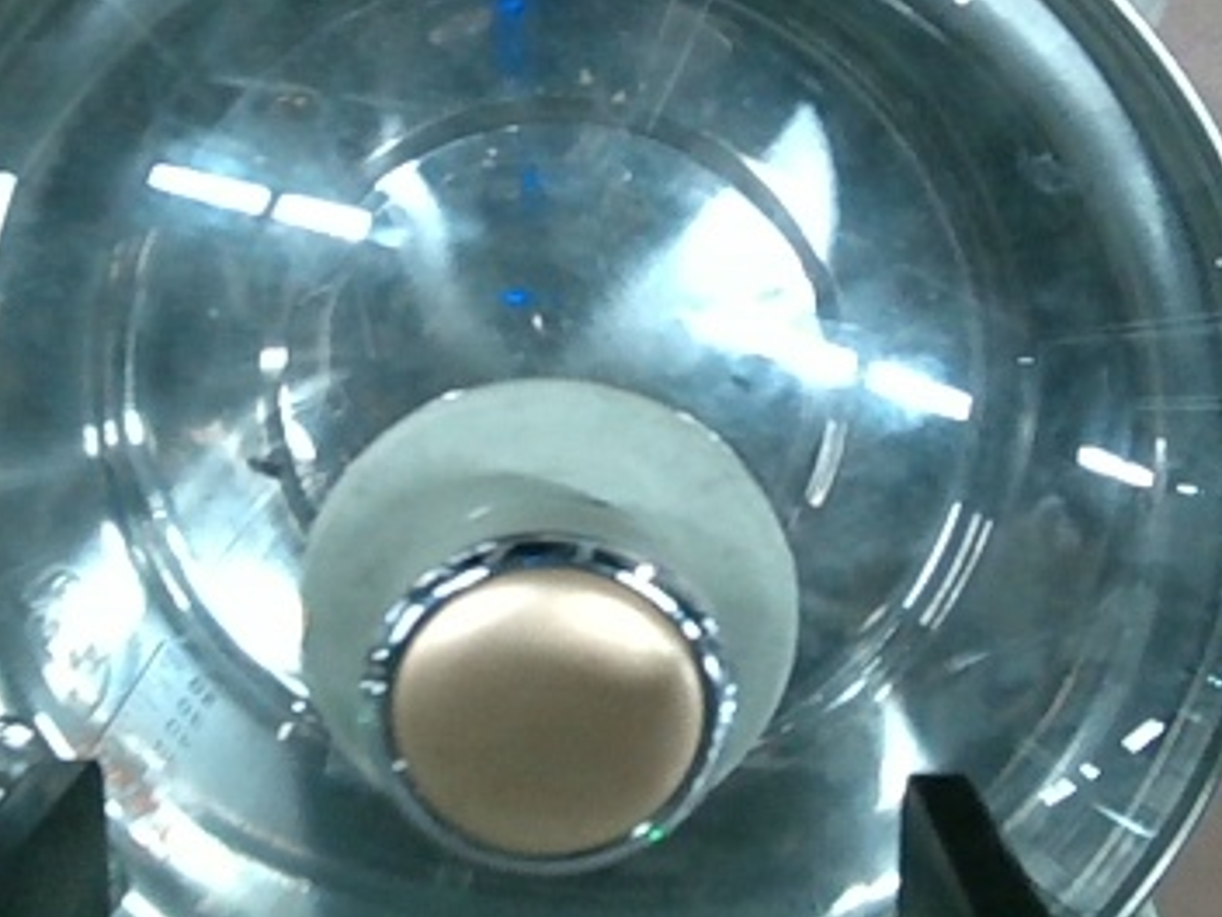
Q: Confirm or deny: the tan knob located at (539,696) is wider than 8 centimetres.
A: No.
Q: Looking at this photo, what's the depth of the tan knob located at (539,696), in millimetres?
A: 151
